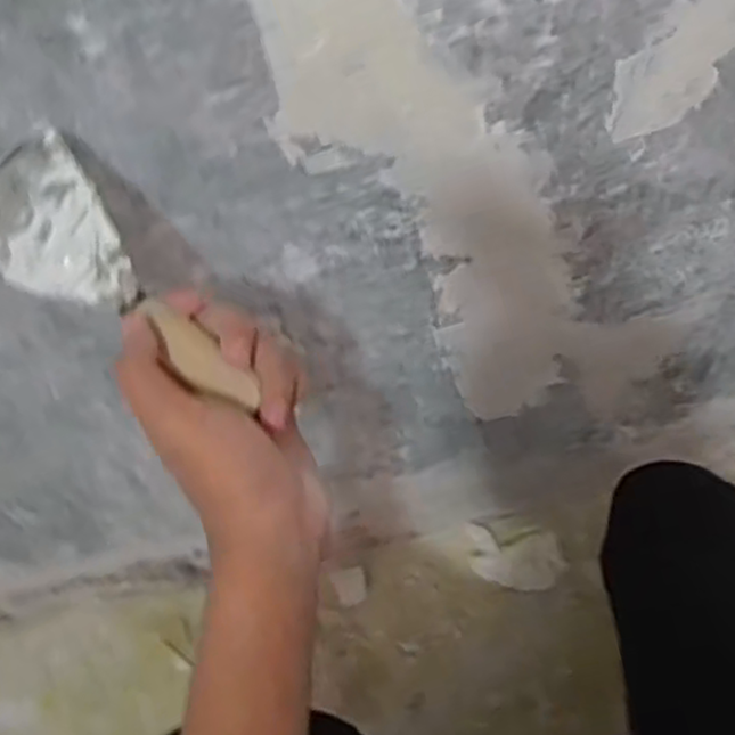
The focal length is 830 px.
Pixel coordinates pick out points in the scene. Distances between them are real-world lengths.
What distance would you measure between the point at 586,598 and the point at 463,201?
57.9cm

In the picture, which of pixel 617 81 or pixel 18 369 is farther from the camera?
pixel 18 369

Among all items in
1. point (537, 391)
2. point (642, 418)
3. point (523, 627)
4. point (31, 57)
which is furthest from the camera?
point (523, 627)

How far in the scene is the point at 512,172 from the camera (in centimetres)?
51.4

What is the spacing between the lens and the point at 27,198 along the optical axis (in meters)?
0.40

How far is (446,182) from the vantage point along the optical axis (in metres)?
0.51

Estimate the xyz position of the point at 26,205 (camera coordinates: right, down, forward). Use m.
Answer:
(-0.163, -0.078, 0.397)

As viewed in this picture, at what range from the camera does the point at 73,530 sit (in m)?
0.81

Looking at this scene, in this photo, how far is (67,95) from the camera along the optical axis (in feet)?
1.33

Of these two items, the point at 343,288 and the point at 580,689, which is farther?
the point at 580,689

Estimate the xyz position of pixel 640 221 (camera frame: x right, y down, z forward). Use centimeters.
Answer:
(19.5, -10.4, 58.2)

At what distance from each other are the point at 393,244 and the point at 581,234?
0.14 m

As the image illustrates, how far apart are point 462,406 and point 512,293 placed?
0.17 metres

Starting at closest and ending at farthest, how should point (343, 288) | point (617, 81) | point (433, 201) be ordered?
point (617, 81), point (433, 201), point (343, 288)

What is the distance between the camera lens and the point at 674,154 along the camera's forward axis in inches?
20.92

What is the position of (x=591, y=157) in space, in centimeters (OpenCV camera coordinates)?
(14.3, -13.3, 51.8)

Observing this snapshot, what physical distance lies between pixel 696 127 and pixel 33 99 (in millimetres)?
388

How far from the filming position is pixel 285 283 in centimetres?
56.2

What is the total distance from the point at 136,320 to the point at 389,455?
1.525 feet

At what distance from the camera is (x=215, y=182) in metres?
0.47

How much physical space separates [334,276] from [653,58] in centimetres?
24.3

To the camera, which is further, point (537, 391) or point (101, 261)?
point (537, 391)

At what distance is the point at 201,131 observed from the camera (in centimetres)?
44.2
